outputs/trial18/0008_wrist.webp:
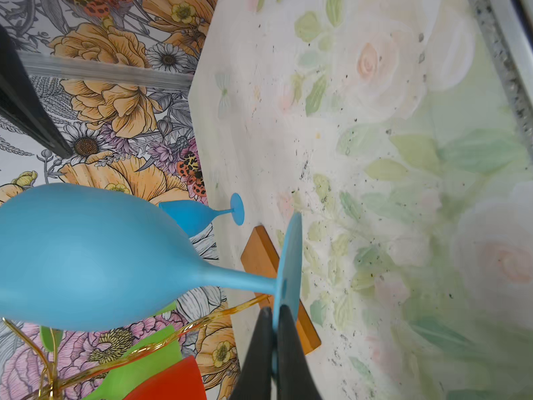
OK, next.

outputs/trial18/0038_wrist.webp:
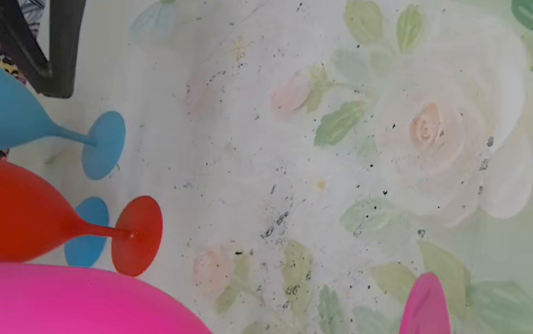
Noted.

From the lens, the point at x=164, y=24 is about fifty-seven centimetres away.
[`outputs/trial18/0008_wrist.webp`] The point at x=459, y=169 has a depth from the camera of seventeen centimetres.
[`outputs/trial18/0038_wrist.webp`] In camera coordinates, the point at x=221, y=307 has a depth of forty-one centimetres.
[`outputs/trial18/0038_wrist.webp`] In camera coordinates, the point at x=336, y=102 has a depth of thirty-eight centimetres.
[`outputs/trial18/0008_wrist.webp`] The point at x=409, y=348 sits twenty-three centimetres from the camera.
